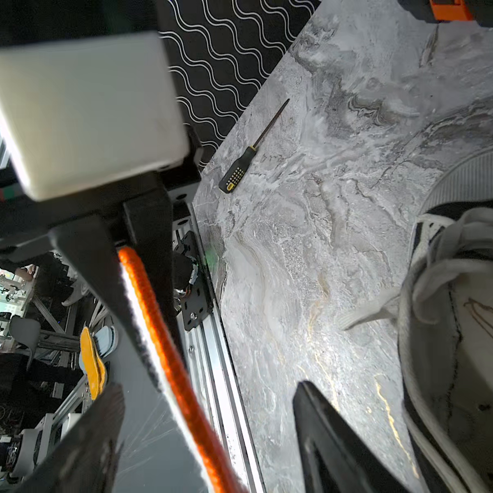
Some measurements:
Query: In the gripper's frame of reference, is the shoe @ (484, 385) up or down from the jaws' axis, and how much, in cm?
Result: 7.0 cm down
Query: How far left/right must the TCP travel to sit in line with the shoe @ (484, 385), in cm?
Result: 17.7 cm right
